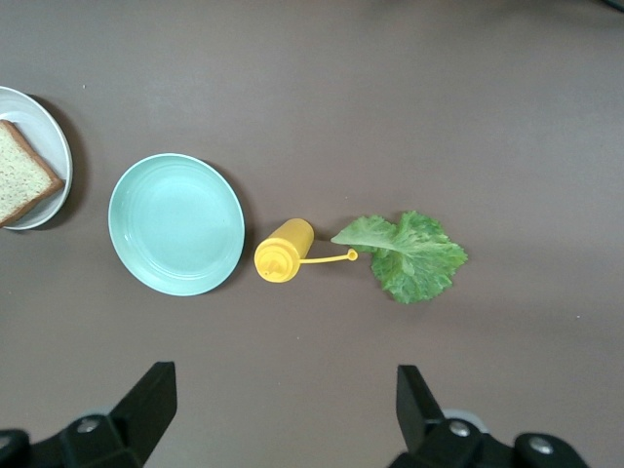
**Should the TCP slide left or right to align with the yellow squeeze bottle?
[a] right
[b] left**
b

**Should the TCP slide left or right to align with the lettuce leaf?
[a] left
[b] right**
b

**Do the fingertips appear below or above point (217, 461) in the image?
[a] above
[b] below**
a

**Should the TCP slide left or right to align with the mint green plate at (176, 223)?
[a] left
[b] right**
a

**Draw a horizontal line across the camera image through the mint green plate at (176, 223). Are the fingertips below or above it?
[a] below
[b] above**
a

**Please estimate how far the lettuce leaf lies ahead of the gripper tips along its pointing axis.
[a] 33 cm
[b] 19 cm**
a

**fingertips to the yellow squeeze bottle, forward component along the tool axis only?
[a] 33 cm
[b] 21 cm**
b

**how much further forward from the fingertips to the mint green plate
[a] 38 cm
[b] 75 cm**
a

